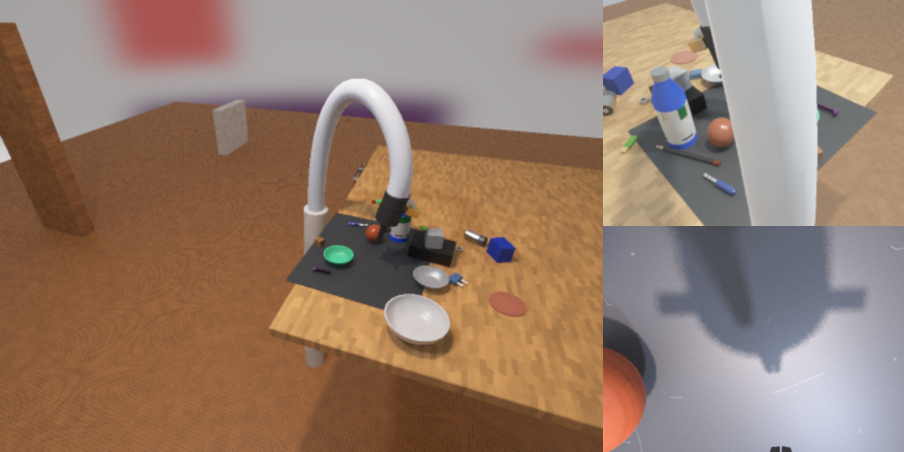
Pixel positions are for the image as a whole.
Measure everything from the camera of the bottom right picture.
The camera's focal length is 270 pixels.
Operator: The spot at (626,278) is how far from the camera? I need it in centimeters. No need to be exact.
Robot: approximately 15 cm
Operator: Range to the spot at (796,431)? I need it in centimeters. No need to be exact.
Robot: approximately 18 cm
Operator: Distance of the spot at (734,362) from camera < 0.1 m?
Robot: no
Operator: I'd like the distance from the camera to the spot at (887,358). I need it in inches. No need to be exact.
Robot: approximately 6 in
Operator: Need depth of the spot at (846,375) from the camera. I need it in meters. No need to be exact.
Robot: approximately 0.16 m
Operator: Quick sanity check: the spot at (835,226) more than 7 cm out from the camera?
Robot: yes
